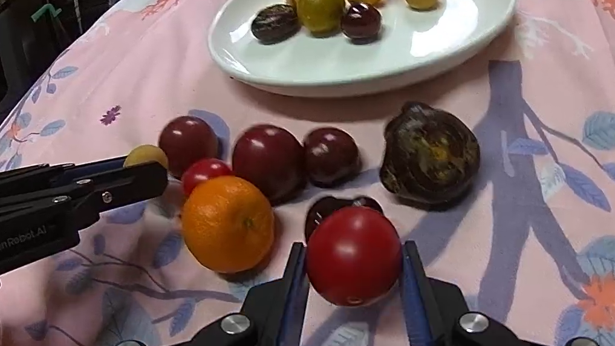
I'm wondering whether the red fruit seen at (355,245) is less wide than 1.7 cm. Return a boolean.
false
For a two-finger grasp, how wide is the dark cherry-like fruit seen at (332,155)? Give it in centimeters. Round it.
approximately 3 cm
Judging from the image, how far is the red fruit seen at (355,245) from the dark cherry-like fruit seen at (332,155)? Give it in centimeters. Round it.
approximately 9 cm
What's the distance to the dark cherry-like fruit seen at (332,155) from the camera position? Give it in centimeters. Round it.
approximately 19 cm
Which is the closer of the two, the red fruit seen at (355,245) or the white plate?
the red fruit
